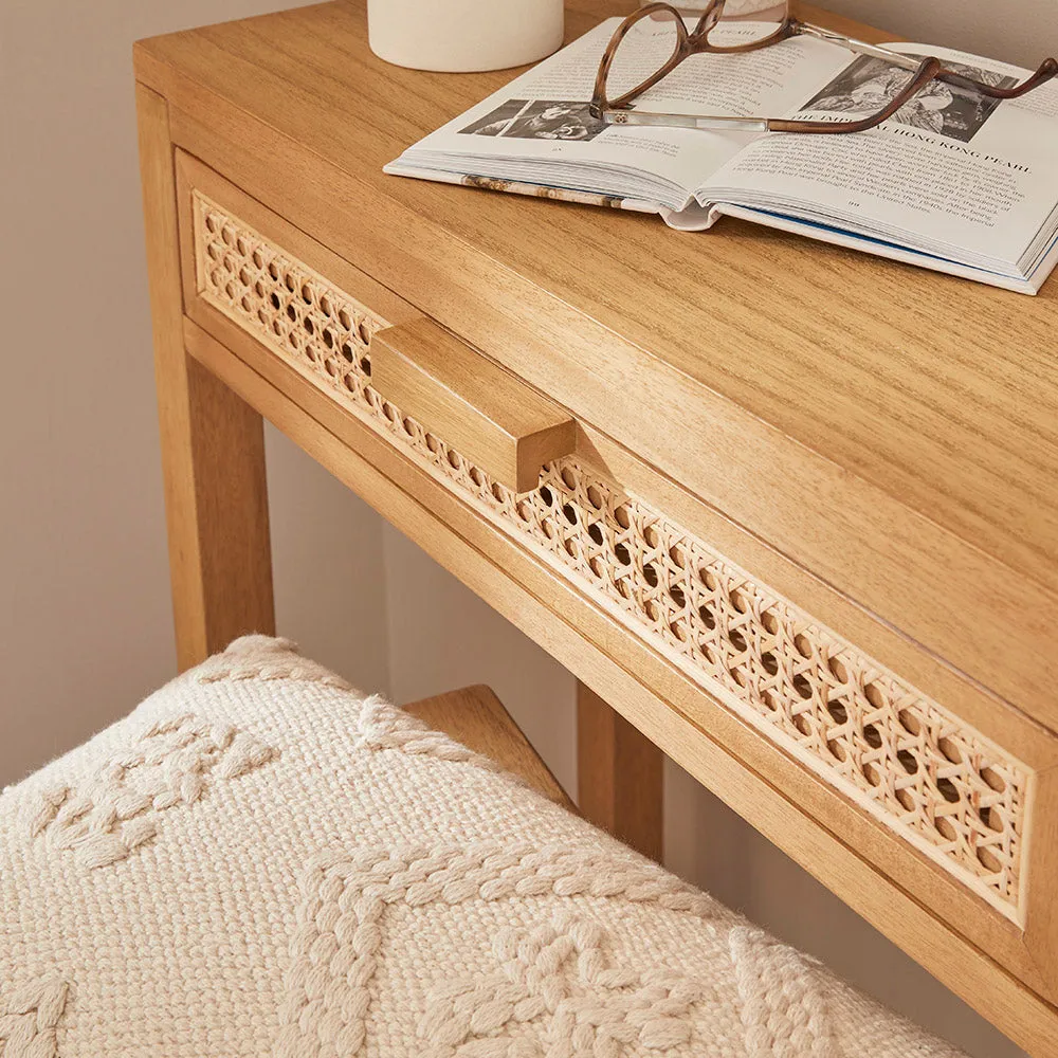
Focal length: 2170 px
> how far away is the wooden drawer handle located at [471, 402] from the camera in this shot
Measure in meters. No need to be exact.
0.91m
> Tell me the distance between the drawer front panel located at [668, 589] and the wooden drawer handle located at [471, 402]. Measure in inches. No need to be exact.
4in
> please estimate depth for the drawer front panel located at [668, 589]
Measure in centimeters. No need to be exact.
91cm
